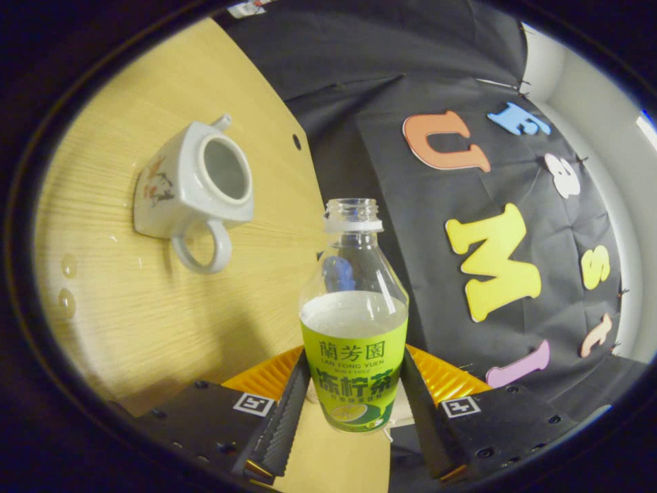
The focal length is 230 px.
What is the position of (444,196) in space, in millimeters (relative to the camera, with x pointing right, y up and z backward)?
(360, 185, -604)

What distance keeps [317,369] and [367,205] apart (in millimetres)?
107

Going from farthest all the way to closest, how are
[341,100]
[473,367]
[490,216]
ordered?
[341,100]
[490,216]
[473,367]

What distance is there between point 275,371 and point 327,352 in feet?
0.111

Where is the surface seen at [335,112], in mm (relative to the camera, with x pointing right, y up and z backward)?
(4, 604, -724)

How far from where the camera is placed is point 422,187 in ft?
2.041

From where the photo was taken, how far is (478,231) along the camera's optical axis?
0.562m

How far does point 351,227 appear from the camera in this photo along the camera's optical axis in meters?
0.110

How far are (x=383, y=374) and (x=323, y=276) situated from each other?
7.0cm

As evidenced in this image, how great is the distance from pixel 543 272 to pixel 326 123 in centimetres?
101.9

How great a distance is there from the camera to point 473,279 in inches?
21.19

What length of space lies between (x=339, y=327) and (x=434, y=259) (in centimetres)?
56.5

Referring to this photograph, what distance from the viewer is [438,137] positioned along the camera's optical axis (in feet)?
2.131

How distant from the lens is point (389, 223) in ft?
2.038

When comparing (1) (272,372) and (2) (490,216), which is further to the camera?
(2) (490,216)

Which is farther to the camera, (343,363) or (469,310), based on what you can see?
(469,310)

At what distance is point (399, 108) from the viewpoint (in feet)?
2.264

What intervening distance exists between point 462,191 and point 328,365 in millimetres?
716

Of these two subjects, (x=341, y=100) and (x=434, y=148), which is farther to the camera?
(x=341, y=100)

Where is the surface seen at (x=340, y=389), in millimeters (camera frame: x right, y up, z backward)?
(3, -91, -100)

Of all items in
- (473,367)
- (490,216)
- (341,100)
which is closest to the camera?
(473,367)

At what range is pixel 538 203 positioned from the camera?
20.58 inches

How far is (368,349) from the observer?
9.3 centimetres
